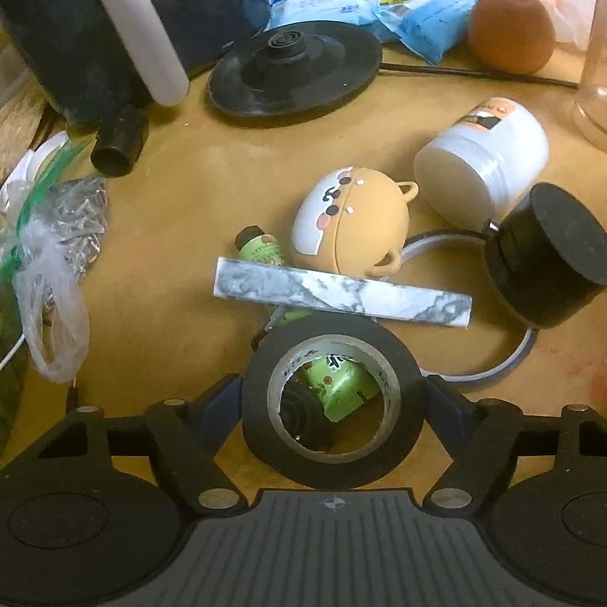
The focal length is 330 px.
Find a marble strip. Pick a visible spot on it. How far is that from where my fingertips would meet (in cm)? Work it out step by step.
Where the fingertips would meet: pixel (336, 381), depth ≈ 13.1 cm
Marble strip: pixel (337, 299), depth ≈ 13.6 cm
Forward = object depth - fingertip depth = 13.6 - 13.1 = 0.5 cm
Right of the fingertips ≈ 0.1 cm
Down from the fingertips ≈ -3.3 cm
Straight-line distance = √(forward² + right² + down²) = √(0.5² + 0.1² + (-3.3)²) = 3.3 cm
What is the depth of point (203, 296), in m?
0.167
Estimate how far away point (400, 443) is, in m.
0.114
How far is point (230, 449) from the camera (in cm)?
14.9
